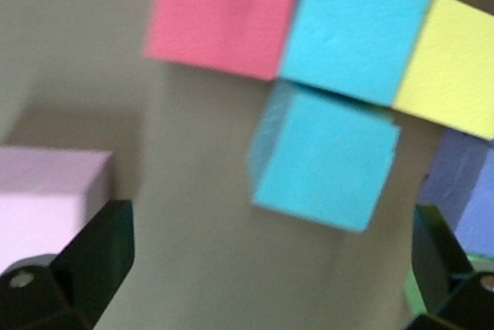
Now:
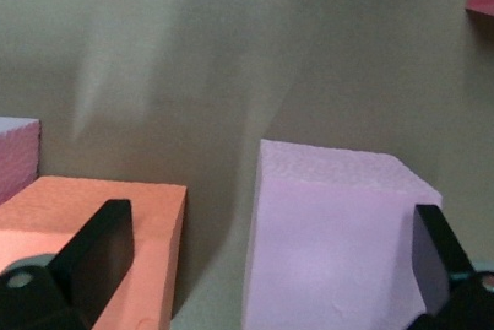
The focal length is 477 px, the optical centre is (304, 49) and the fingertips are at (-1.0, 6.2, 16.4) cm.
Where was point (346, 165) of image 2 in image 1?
[43, 169]
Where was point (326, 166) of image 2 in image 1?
[21, 172]
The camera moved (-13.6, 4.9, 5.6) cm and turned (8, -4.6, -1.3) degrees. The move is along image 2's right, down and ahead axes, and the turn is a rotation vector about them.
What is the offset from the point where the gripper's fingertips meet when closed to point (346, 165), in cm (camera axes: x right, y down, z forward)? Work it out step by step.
Match in image 1: (43, 169)
Lens distortion: small
Without the rotation = (43, 169) rotated by (-8, 4.6, 1.3) degrees = (77, 231)
Disparity in x = 77 - 346 = -269 px
Pixels from centre = 77 - 304 = -227 px
Depth = (focal length · move right - pixels from centre · move ahead) / disparity = (477 · (-13.6) - (-227) · 5.6) / (-269) = (-6487.2 - (-1271.2)) / (-269) = -5216 / (-269) = 19.4 cm
Right of the camera = (x - centre x) · depth / focal length = (346 - 304) · 19.4 / 477 = 1.7 cm
Down from the camera = (y - centre y) · depth / focal length = (165 - 49) · 19.4 / 477 = 4.7 cm
From the fingertips = (right, down, depth) - fingertips = (1.7, 4.7, 19.4) - (-1.0, 6.2, 16.4) = (2.7, -1.5, 3.0) cm
Between the fingers? no
